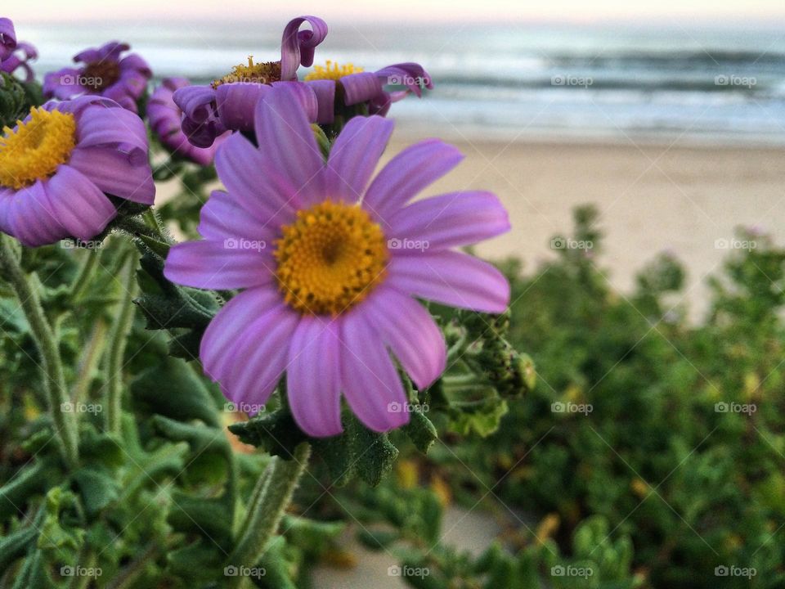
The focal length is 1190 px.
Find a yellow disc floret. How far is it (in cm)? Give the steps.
Pixel: (329, 258)
Edges: (289, 304), (368, 216)
Size in the image = √((368 - 289)² + (304 - 216)²) = 118 px
Actual size ≈ 1.3 cm
Depth = focal length · actual size / size in the image = 1190 · 1.3 / 118 = 13.1 cm
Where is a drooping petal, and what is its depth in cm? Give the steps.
Pixel: (450, 280)
Edges: (388, 267), (508, 293)
Size in the image = √((508 - 388)² + (293 - 267)²) = 123 px
Actual size ≈ 1.3 cm
Depth = focal length · actual size / size in the image = 1190 · 1.3 / 123 = 12.6 cm
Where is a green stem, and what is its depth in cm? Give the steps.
Pixel: (119, 351)
Edges: (109, 431), (131, 256)
Size in the image = √((131 - 109)² + (431 - 256)²) = 176 px
Actual size ≈ 2.8 cm
Depth = focal length · actual size / size in the image = 1190 · 2.8 / 176 = 18.9 cm
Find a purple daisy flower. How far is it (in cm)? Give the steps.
Pixel: (334, 267)
Edges: (316, 433), (351, 119)
Size in the image = √((351 - 316)² + (433 - 119)²) = 316 px
Actual size ≈ 3.4 cm
Depth = focal length · actual size / size in the image = 1190 · 3.4 / 316 = 12.8 cm
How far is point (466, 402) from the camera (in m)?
0.171
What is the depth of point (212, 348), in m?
0.124
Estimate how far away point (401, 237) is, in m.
0.127
